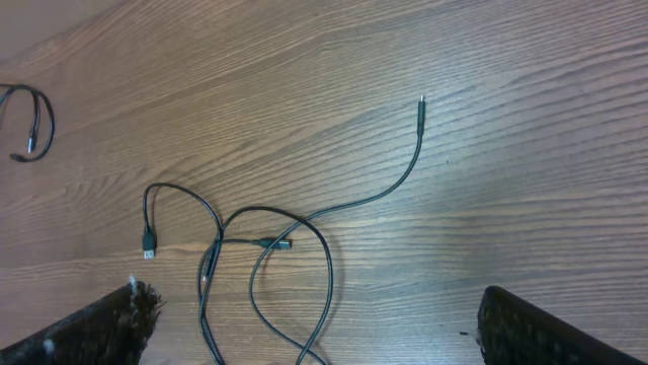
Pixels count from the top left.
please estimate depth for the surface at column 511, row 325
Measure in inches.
3.1 inches
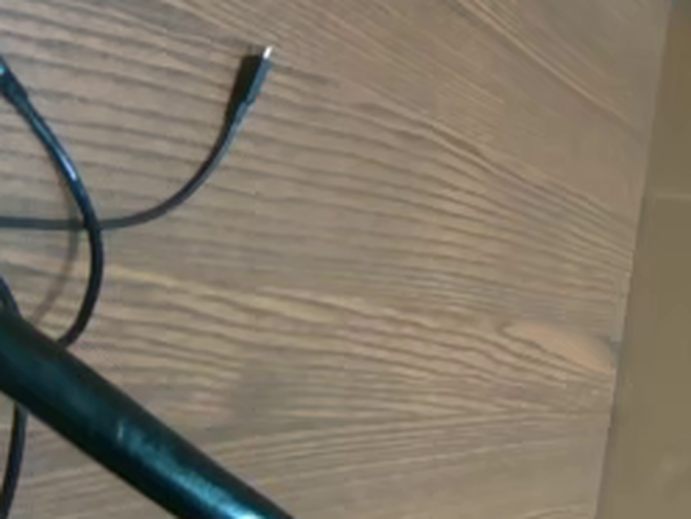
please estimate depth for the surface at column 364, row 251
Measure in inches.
22.0 inches
